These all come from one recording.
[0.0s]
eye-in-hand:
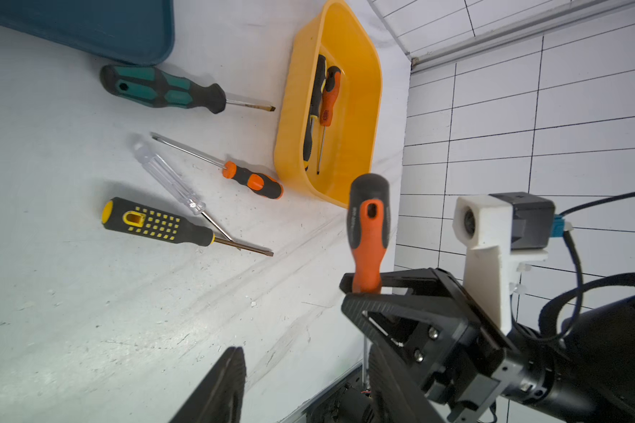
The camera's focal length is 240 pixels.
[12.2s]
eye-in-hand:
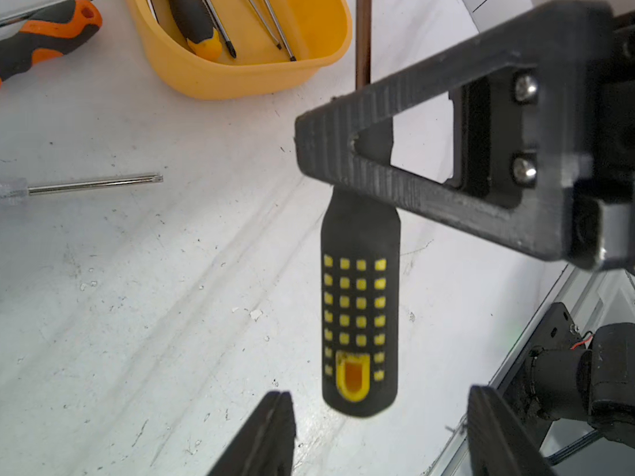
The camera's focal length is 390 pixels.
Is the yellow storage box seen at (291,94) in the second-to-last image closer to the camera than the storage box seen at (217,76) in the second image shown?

No.

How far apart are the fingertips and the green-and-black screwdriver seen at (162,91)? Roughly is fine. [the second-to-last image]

217 mm.

